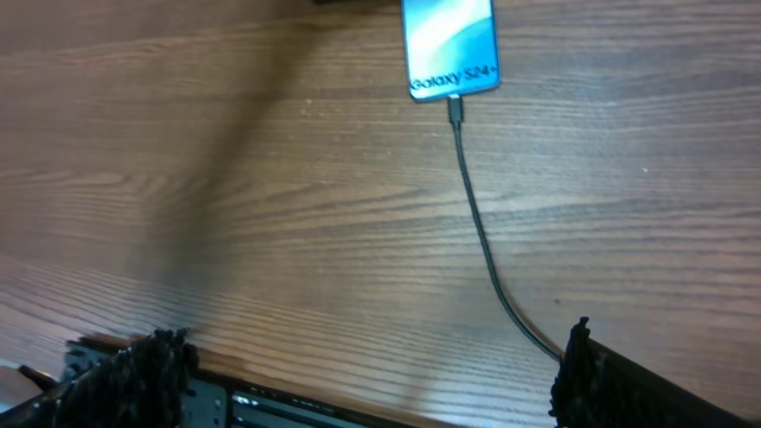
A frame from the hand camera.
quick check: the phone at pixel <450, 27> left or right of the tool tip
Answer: right
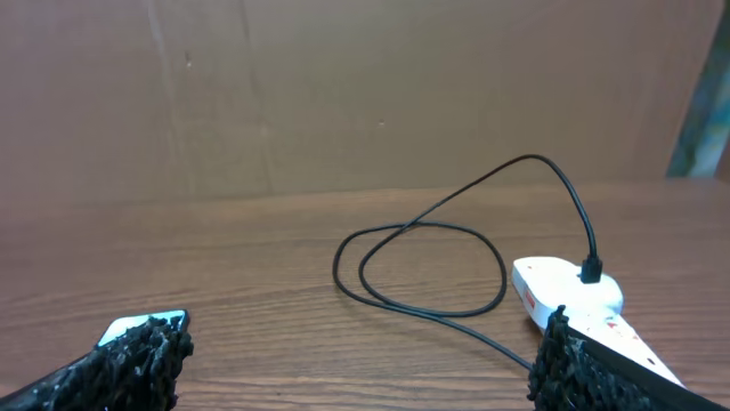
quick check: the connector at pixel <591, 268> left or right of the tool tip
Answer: right
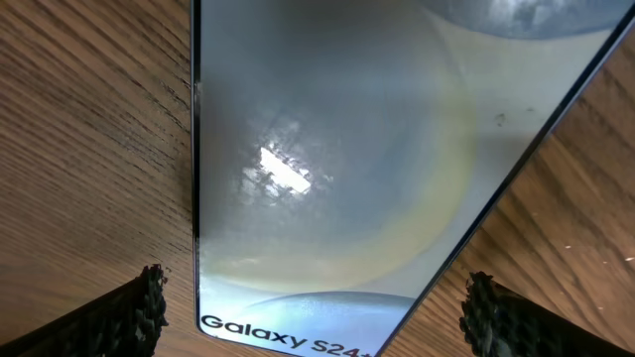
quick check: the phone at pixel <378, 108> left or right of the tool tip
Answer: right
